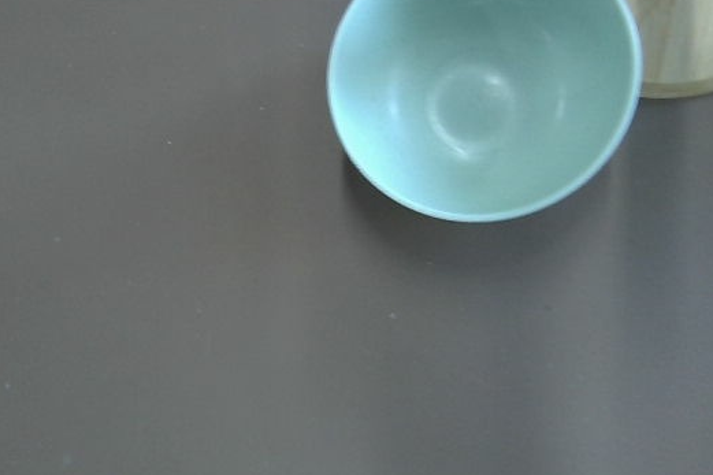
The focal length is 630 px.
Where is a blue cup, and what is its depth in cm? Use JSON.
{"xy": [486, 71], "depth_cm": 32.4}
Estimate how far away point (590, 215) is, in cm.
31.3
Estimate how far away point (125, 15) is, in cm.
38.7
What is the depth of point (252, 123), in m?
0.36
